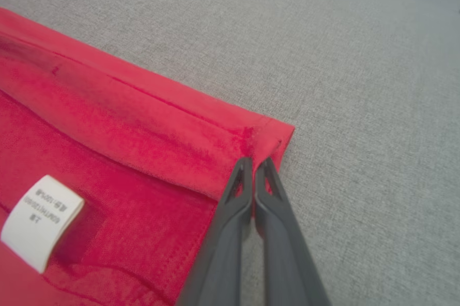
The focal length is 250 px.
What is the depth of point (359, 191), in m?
0.13
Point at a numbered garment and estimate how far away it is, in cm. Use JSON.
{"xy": [40, 108], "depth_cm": 13.8}
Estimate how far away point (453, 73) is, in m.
0.18
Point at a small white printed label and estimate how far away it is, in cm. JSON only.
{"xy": [46, 209], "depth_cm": 9.8}
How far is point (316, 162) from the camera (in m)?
0.13
